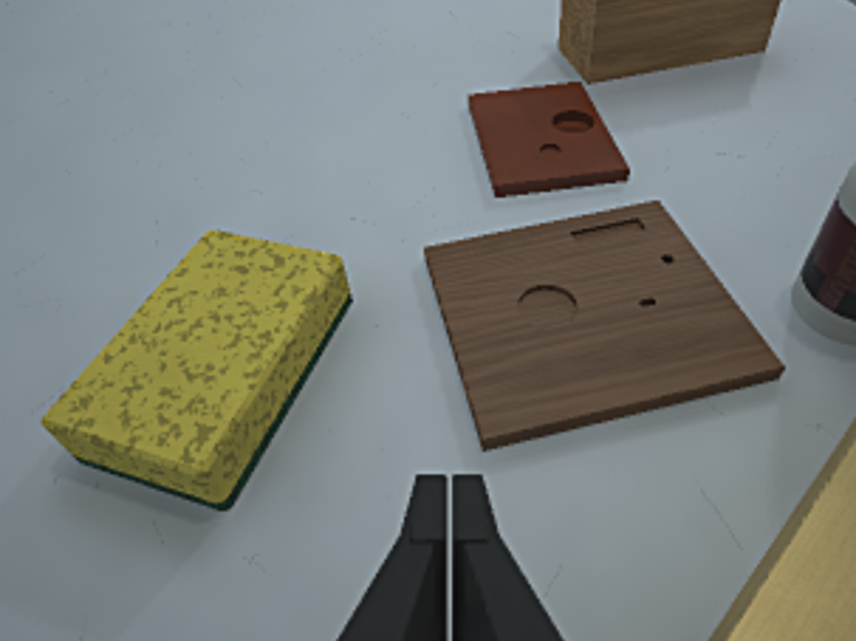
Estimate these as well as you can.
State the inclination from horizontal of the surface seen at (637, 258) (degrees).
0

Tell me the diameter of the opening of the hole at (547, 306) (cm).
3

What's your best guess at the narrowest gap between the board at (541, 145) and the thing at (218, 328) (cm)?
11

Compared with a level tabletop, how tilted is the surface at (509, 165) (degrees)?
0

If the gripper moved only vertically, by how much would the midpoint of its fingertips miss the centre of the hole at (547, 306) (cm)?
13

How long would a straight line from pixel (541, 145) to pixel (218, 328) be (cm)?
22

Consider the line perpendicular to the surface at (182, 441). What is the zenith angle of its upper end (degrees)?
0

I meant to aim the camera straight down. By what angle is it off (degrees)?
41

